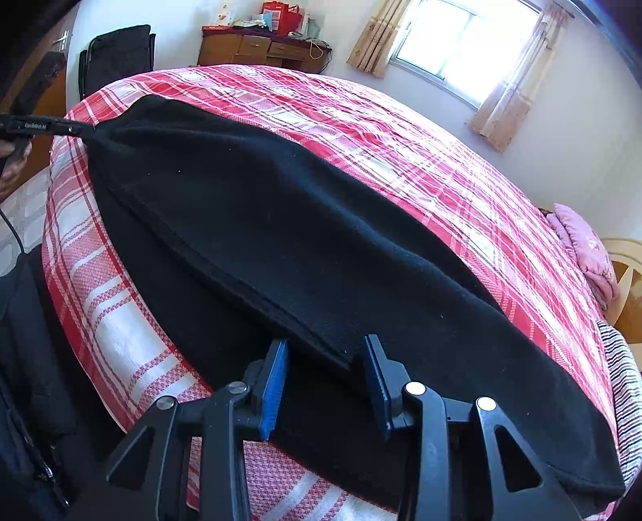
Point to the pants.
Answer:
[281,241]

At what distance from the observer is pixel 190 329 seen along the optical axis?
109 mm

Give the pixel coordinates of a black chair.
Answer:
[116,52]

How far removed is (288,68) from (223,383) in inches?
100.31

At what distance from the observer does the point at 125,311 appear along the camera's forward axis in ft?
0.33

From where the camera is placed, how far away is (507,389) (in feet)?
0.41

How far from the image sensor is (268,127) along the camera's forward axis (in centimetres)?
26.5

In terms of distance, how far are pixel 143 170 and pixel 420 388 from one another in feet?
0.79

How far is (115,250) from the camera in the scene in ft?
0.38

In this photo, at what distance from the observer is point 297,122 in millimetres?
306

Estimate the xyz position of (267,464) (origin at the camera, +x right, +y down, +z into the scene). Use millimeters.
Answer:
(-25, 84, 84)

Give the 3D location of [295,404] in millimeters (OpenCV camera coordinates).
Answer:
(-13, 60, 104)

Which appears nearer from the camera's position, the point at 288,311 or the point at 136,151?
the point at 288,311

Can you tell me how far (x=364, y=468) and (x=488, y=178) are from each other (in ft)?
2.82

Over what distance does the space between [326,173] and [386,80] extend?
7.654 feet

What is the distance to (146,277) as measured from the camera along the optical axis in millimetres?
115

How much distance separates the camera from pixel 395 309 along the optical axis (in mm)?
142

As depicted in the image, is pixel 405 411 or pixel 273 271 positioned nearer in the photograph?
pixel 405 411

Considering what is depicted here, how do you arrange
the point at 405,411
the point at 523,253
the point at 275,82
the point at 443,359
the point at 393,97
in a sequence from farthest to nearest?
the point at 393,97 → the point at 275,82 → the point at 523,253 → the point at 443,359 → the point at 405,411
